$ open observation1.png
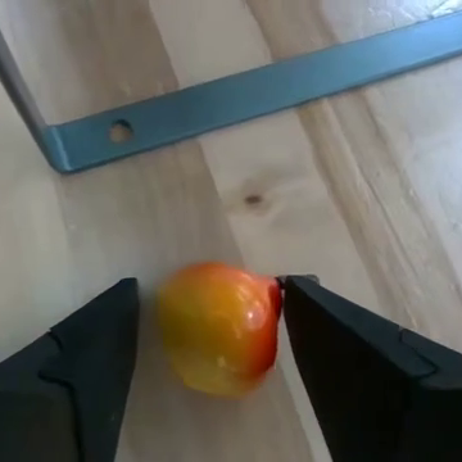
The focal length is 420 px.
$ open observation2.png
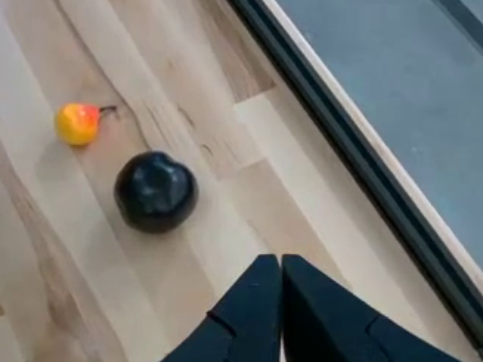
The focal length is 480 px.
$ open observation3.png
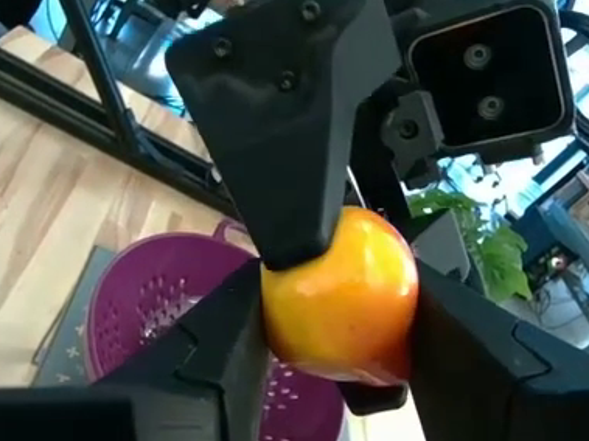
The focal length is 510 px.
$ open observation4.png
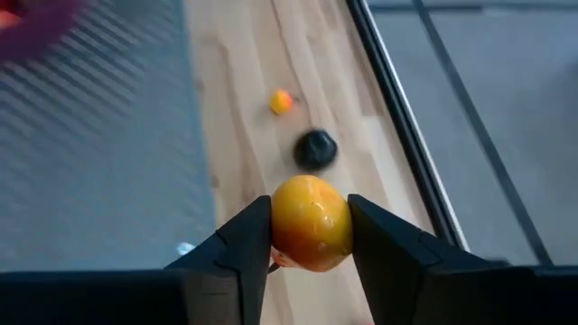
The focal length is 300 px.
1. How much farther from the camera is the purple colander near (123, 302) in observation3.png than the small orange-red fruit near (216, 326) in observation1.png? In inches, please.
6.7 inches
